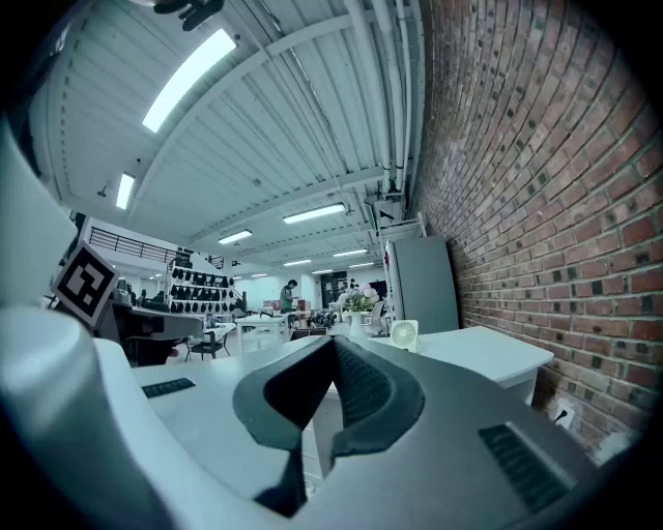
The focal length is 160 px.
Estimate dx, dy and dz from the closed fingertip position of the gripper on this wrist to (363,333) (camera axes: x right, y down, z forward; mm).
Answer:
(164, 341, 683)

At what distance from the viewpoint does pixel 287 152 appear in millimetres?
1880

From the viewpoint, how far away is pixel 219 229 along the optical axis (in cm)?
332.5

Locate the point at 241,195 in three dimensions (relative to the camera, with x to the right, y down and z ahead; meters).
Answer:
(-1.712, -1.219, 2.577)

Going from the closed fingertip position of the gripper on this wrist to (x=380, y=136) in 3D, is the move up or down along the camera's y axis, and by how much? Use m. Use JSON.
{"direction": "up", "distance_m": 1.334}

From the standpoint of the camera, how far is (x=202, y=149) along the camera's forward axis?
1511 mm

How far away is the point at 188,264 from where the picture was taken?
3613 mm

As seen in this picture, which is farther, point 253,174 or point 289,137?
point 253,174

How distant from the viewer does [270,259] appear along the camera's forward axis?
469.6 cm

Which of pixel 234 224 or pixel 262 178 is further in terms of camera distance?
pixel 234 224

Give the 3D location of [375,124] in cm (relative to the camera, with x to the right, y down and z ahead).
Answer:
(50.4, -163.8, 152.0)

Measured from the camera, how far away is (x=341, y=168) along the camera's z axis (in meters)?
2.210

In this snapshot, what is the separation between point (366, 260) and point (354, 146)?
3101mm

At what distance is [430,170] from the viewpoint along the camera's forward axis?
1.355 meters

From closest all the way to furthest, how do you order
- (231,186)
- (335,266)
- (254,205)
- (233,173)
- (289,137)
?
(289,137) < (233,173) < (231,186) < (254,205) < (335,266)

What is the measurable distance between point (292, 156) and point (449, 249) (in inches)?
89.76

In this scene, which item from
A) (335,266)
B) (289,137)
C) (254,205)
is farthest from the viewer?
(335,266)

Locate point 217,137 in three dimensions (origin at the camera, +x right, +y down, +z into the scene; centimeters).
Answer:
(-147.9, -156.5, 141.2)

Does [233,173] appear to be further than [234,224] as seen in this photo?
No

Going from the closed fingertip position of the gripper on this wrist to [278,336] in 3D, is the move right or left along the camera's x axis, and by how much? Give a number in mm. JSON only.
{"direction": "left", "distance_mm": 701}

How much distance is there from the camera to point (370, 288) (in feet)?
2.698

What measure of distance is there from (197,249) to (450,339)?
19.875 feet

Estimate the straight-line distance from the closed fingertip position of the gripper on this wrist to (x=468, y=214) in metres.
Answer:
1.310

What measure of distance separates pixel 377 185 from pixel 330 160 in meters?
1.001

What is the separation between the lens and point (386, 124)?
1.206 metres

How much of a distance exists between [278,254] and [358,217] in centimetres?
263.6

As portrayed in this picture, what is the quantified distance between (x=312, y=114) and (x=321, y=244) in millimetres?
3332
